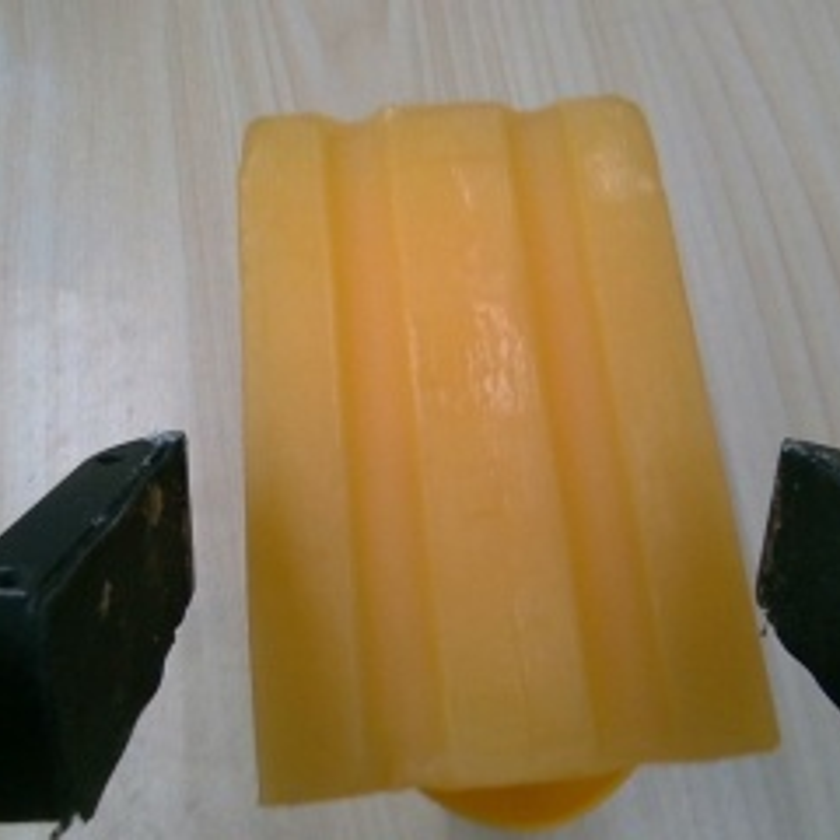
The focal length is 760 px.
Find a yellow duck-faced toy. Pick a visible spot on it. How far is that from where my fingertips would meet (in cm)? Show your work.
Where the fingertips would meet: at (461, 463), depth ≈ 11.2 cm
Yellow duck-faced toy: at (484, 435), depth ≈ 11.3 cm
Forward = object depth − fingertip depth = 11.3 − 11.2 = 0.1 cm
Right of the fingertips ≈ 0.4 cm
Down from the fingertips ≈ -0.4 cm
Total distance = √(forward² + right² + down²) = √(0.1² + 0.4² + (-0.4)²) = 0.6 cm
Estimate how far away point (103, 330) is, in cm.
21.1
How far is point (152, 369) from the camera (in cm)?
20.8
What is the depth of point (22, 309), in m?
0.213
